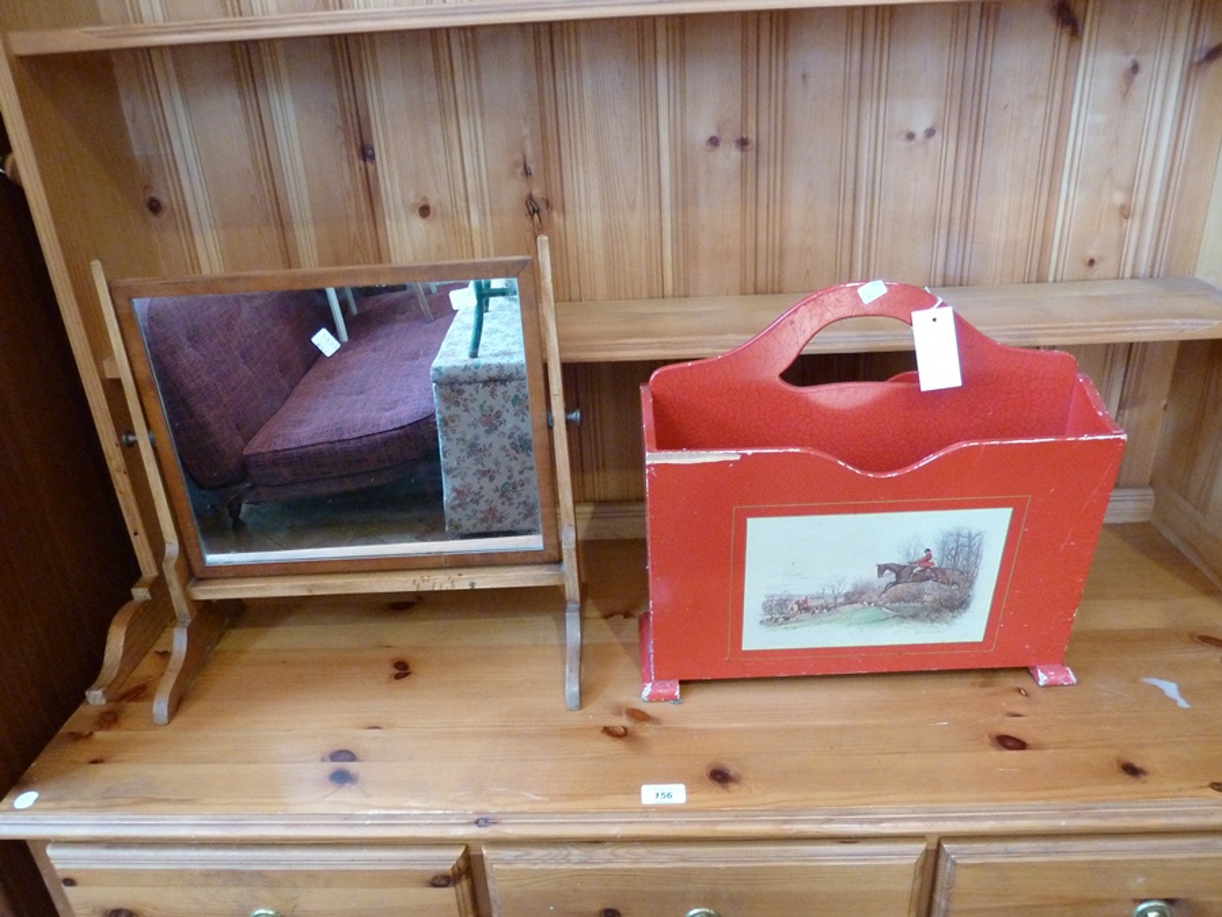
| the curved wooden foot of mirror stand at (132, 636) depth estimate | 109.6 cm |
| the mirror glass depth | 99.7 cm |
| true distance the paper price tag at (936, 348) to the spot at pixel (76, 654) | 81.4 cm |
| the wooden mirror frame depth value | 105.6 cm |
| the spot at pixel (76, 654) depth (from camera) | 107.0 cm |
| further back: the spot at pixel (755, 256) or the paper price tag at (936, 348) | The spot at pixel (755, 256) |
